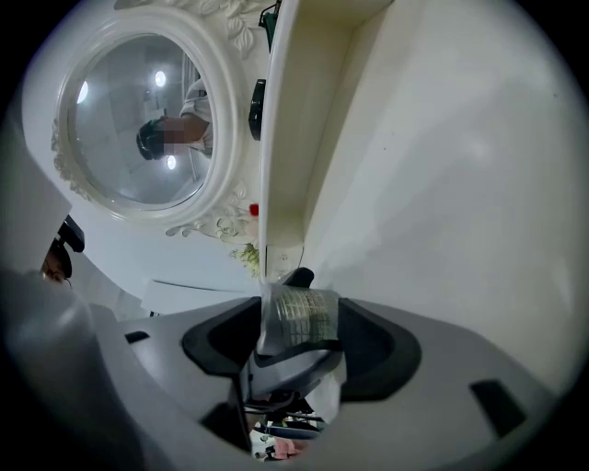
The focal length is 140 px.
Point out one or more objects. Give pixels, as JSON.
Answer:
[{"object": "cap", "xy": [299, 315]}]

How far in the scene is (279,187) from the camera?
275 mm

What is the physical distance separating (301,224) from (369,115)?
249mm

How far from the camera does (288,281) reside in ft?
0.492

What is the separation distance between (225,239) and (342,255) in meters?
0.361

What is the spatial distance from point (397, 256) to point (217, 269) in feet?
2.539

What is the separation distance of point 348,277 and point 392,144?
117 mm

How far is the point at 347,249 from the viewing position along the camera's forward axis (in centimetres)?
13.3

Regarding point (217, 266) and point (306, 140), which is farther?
point (217, 266)

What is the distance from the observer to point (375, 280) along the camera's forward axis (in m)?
0.092

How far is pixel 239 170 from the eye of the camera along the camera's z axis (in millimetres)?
244

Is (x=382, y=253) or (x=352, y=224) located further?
(x=352, y=224)

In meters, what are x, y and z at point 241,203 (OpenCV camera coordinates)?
(-0.132, -0.070, 0.313)

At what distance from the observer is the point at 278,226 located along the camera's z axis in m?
0.303

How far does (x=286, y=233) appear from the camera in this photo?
30.0 cm

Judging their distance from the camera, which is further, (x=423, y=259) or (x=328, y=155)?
(x=328, y=155)

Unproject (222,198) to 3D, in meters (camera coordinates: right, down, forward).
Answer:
(-0.170, -0.079, 0.289)

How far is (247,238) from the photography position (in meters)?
0.394
